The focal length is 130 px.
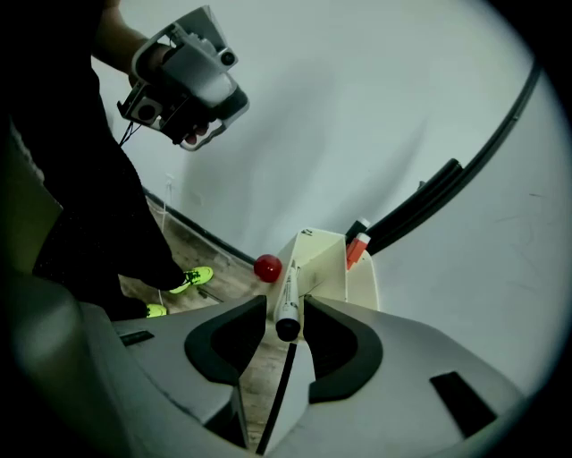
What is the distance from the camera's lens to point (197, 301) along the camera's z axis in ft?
2.493

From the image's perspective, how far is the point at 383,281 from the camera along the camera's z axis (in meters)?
0.129

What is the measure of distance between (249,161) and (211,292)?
0.889 m

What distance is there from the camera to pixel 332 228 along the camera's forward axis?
26.75 inches

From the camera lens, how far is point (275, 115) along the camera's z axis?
41.7 cm

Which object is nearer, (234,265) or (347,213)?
(347,213)

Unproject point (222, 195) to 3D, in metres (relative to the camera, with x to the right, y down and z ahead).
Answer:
(-0.357, -0.178, 0.697)

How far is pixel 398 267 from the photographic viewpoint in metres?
0.122

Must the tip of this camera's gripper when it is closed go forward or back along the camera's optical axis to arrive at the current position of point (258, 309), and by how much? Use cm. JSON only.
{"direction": "back", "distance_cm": 1.9}

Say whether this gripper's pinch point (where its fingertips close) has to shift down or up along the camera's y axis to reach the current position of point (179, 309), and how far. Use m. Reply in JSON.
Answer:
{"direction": "down", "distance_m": 0.492}

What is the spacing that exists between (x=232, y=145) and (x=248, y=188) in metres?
0.211

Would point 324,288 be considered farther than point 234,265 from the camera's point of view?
No

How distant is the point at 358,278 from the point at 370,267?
2.1 centimetres

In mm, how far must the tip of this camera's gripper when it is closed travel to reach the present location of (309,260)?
87

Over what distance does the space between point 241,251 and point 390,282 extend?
3.213 ft

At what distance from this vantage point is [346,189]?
537 millimetres

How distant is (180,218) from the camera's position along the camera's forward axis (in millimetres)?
865

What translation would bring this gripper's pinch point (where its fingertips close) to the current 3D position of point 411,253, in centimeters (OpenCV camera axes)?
(14.3, -2.5, 0.8)

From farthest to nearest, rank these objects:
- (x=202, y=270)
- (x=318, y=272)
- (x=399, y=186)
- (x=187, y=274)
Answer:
(x=202, y=270)
(x=187, y=274)
(x=399, y=186)
(x=318, y=272)

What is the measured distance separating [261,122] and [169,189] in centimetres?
78.8

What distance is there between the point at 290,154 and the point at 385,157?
377 mm

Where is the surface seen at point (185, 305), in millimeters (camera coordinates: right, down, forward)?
(-678, 524, 707)

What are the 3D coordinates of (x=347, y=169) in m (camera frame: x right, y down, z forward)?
(0.241, -0.231, 0.487)

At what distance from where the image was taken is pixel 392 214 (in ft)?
0.504

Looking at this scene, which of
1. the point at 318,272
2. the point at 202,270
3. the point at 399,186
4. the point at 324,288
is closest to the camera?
the point at 324,288

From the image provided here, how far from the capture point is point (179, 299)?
704 millimetres

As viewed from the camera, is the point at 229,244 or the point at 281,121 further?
the point at 229,244
